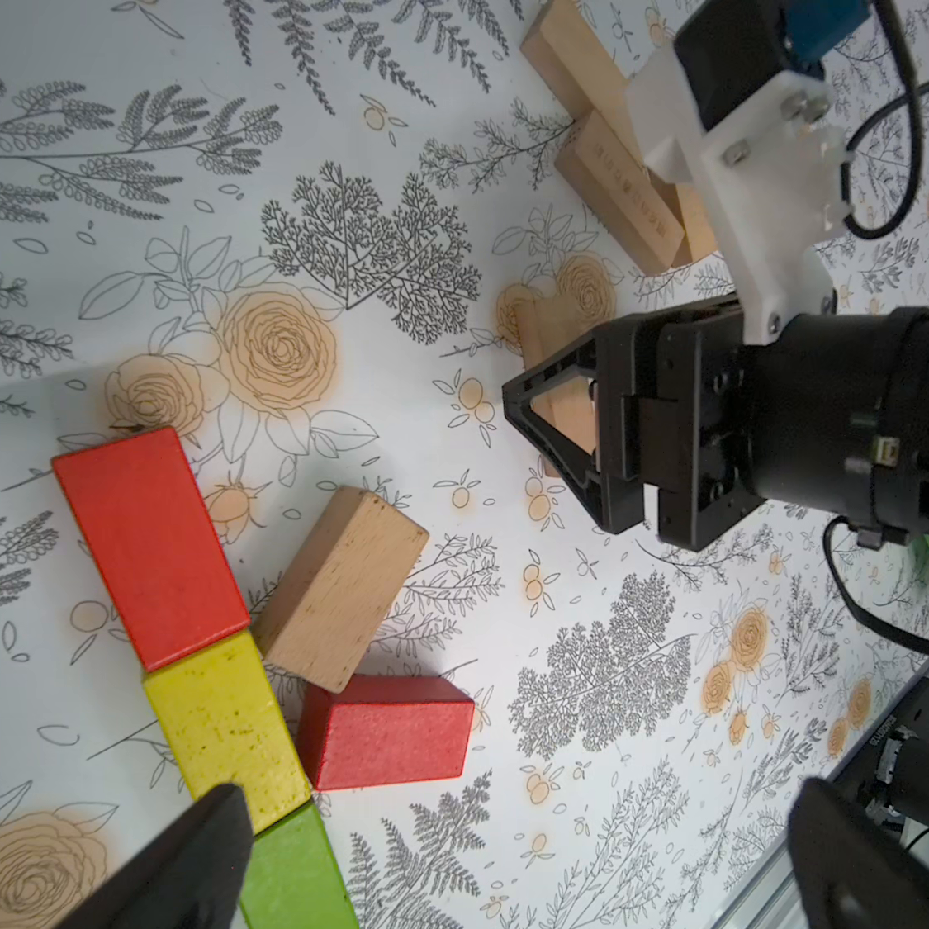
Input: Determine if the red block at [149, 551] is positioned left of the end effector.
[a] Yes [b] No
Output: [a]
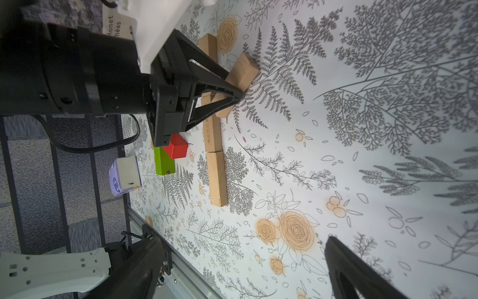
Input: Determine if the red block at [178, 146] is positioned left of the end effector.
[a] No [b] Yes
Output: [b]
